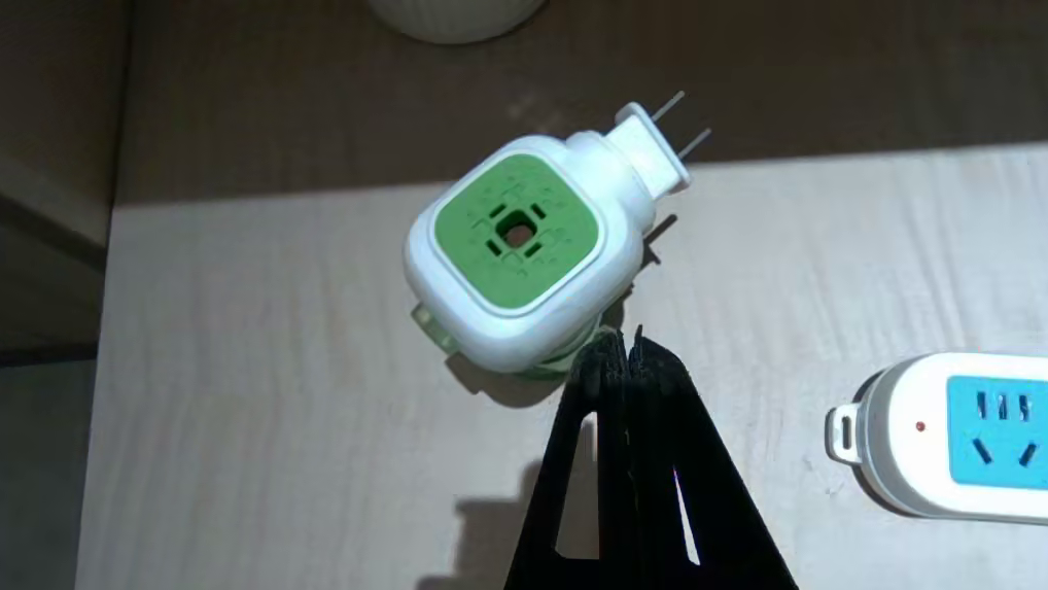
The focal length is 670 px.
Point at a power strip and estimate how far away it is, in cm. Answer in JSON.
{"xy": [984, 436], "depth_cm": 20.1}
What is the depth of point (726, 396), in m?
0.24
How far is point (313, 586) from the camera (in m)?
0.23
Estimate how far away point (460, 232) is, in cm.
16.9
